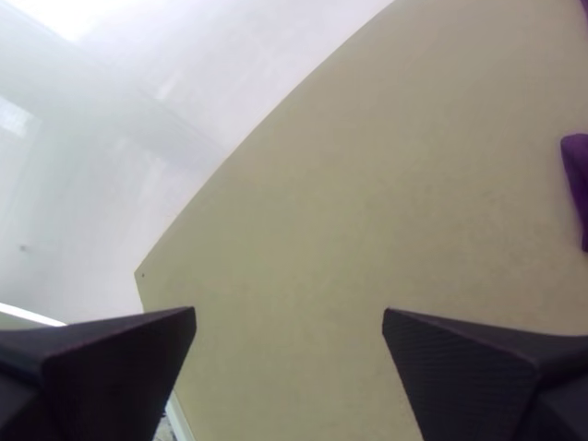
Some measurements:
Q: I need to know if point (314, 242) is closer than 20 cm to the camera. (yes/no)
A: no
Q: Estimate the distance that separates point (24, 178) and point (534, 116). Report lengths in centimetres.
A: around 72.0 cm
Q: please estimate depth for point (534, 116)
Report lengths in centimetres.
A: around 24.1 cm
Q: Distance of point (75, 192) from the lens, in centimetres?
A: around 47.9 cm
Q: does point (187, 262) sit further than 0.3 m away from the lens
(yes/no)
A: yes
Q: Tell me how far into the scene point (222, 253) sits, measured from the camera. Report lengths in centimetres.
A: around 39.8 cm
